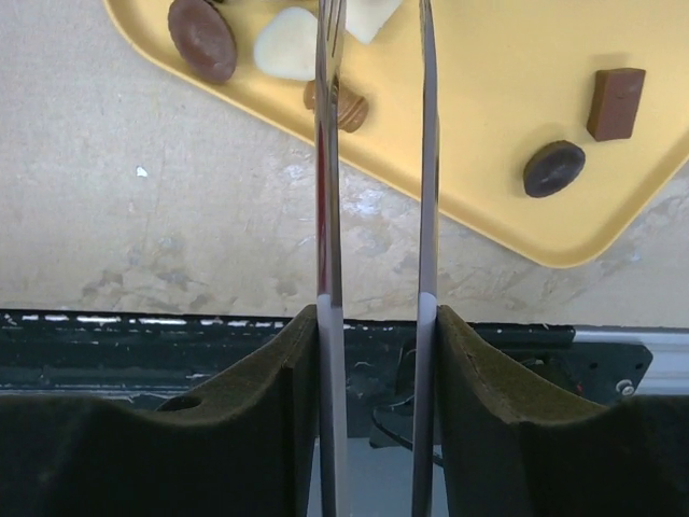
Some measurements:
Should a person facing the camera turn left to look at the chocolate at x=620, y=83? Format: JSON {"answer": "yes"}
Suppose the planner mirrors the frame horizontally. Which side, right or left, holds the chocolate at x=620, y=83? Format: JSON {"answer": "left"}
